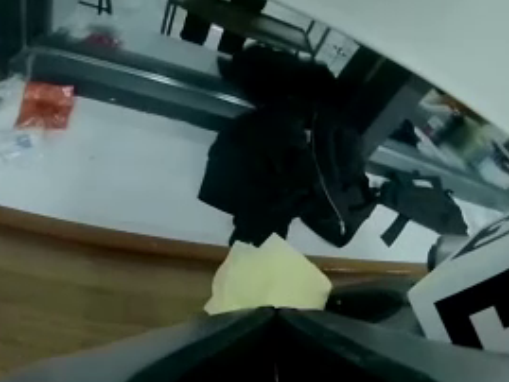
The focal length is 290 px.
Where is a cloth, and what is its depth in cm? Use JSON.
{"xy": [267, 278], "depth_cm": 18.6}
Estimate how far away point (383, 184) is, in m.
0.844
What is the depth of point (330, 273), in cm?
22.9
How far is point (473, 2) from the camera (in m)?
0.402
